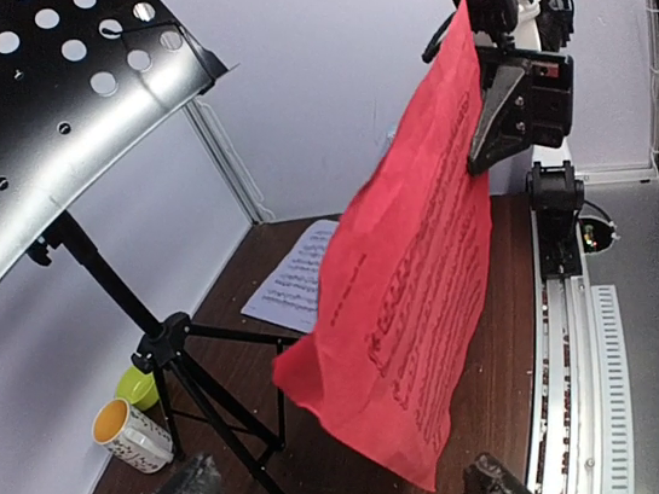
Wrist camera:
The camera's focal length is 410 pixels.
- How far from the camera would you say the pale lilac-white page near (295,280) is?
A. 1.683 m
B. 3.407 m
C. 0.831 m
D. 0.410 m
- C
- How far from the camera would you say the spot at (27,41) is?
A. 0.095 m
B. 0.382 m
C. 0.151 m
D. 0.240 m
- D
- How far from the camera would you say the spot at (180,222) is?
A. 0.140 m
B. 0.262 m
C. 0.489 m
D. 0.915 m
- D
